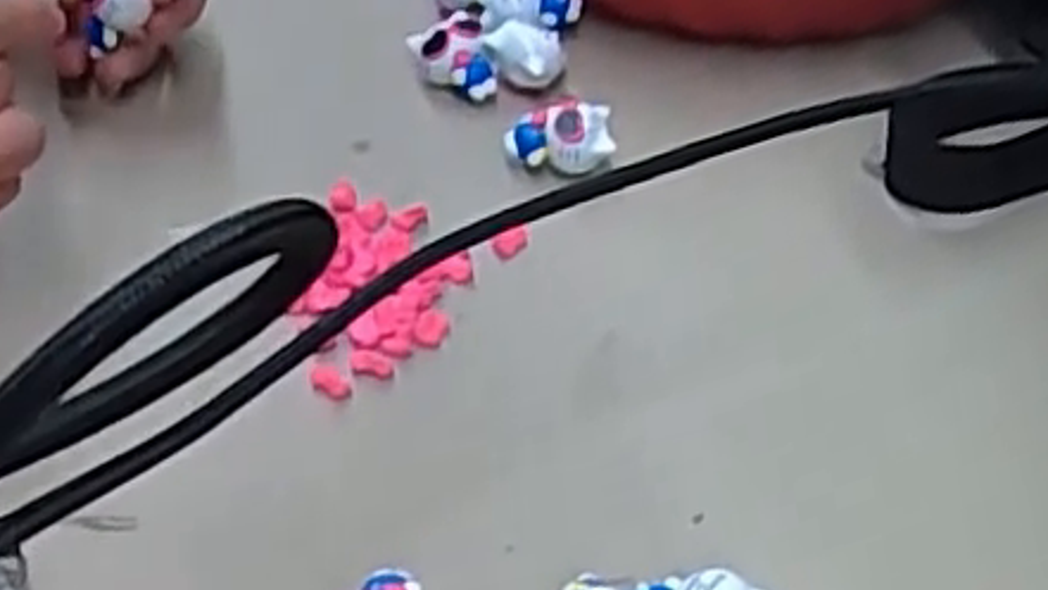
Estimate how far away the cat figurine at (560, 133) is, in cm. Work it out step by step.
Edges: (503, 139), (615, 140)
Actual size ≈ 3.6 cm
Apparent size = √((615 − 503)² + (140 − 139)²) = 112 px
Focal length ≈ 1500 px
Distance = focal length × actual size ÷ apparent size = 1500 × 3.6 ÷ 112 = 48.2 cm
